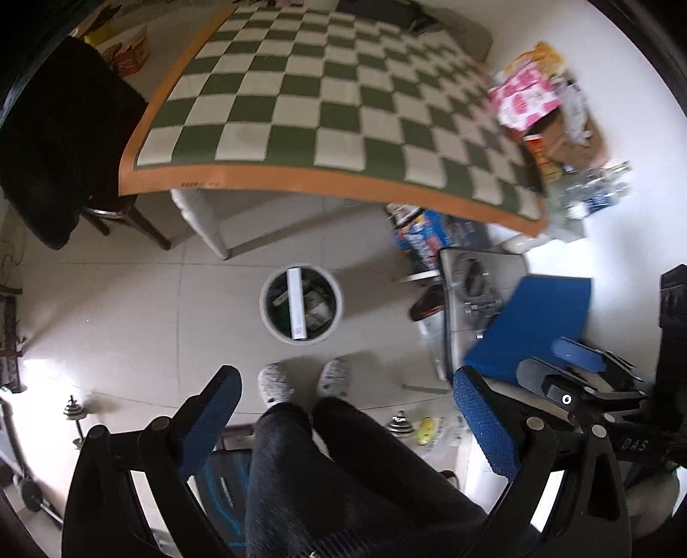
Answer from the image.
* **camera-to-spot at (177, 95) distance (cm):** 28.6
* **shallower of the spot at (165, 174) and the spot at (219, 191):** spot at (165, 174)
* **far object the spot at (492, 441) vs the spot at (259, 208):** spot at (259, 208)
* **farther target (the spot at (410, 210), the spot at (360, 77)):** spot at (410, 210)
* **d(the spot at (177, 95), the spot at (165, 174)) (cm):** 17.2
